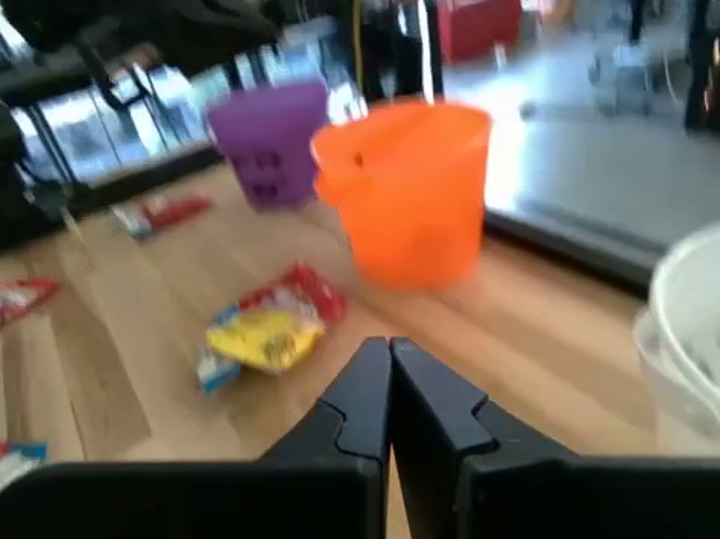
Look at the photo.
If a slot were just wide enough for the orange bucket seen at <420, 182> to pass through, could the yellow packet seen at <268, 336> pass through it too?
Options: no | yes
yes
A tally swapped the sizes of the two items. Which item, the orange bucket seen at <420, 182> or the yellow packet seen at <268, 336>, did it record as the small one?
Options: the orange bucket | the yellow packet
the orange bucket
